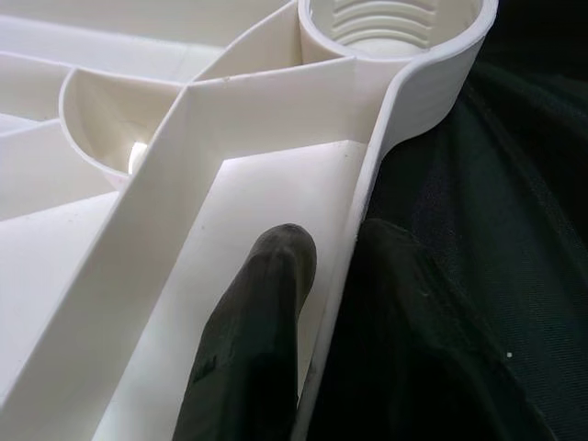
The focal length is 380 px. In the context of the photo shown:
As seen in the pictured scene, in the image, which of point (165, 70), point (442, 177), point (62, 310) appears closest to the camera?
point (62, 310)

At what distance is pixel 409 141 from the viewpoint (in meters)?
0.145

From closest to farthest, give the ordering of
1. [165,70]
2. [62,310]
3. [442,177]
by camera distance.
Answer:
[62,310] < [442,177] < [165,70]

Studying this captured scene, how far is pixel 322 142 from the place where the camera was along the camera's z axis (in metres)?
0.142

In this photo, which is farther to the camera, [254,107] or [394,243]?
[254,107]

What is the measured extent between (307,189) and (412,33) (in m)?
0.075

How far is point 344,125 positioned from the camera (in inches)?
5.23

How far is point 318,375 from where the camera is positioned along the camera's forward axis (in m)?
0.071

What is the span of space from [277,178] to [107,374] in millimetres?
84

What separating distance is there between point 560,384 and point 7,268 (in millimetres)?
186

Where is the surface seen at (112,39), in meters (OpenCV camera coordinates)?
(-0.099, -0.095, 0.197)

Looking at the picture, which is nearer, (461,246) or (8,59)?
(461,246)

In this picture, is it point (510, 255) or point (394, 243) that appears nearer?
point (394, 243)

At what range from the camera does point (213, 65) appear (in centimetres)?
14.3

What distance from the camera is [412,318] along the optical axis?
6.2 cm

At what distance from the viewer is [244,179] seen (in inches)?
5.71

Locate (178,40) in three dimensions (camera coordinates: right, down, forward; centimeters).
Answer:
(-6.2, -9.2, 19.3)

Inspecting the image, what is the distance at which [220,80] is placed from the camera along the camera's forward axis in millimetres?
128

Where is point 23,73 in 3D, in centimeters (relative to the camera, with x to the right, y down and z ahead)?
(-11.4, -6.1, 15.4)

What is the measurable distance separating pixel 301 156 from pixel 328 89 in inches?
1.16

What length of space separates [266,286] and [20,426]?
69 millimetres

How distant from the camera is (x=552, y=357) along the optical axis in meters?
0.096
